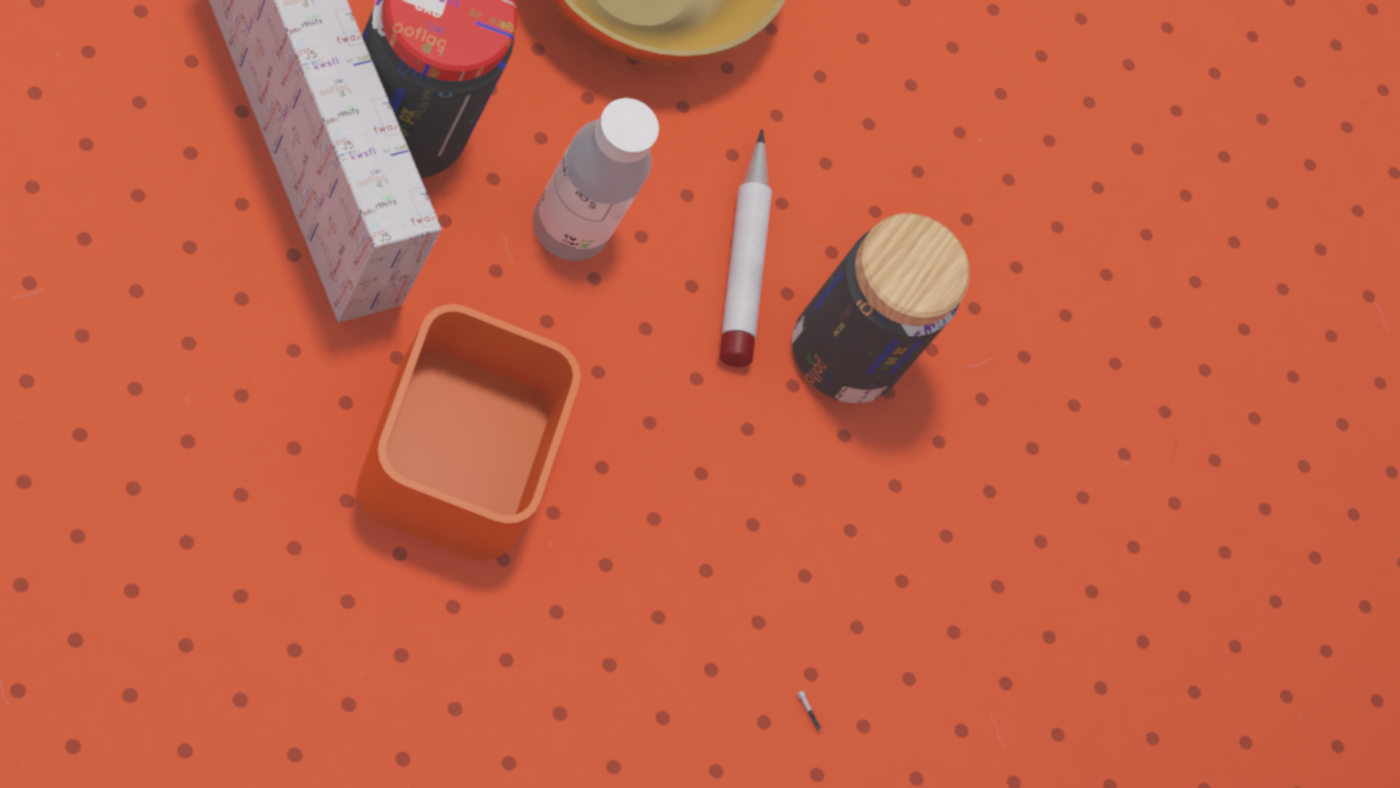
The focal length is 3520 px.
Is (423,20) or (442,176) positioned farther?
(442,176)

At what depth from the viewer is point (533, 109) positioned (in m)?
1.908

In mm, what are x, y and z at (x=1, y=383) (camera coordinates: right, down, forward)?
(-349, -5, 1762)

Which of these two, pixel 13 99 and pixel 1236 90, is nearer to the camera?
pixel 13 99

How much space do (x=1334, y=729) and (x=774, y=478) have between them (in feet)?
1.098

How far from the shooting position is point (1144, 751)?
1.865 metres

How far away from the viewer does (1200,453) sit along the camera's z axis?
1.945 meters

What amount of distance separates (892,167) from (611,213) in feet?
0.666

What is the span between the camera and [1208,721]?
1.883 m

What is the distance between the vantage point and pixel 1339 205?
6.679 ft

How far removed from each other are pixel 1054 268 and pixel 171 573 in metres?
0.532

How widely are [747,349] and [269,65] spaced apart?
292 millimetres

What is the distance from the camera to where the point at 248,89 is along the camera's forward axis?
185.7cm

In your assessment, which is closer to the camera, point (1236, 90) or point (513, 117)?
point (513, 117)

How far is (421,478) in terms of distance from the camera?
1.804 m

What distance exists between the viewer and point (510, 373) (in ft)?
6.014

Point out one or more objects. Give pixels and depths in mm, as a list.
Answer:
- bolt [809,709]: 1815 mm
- jar [439,69]: 1758 mm

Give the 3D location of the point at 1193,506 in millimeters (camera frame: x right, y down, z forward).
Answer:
(270, 62, 1931)
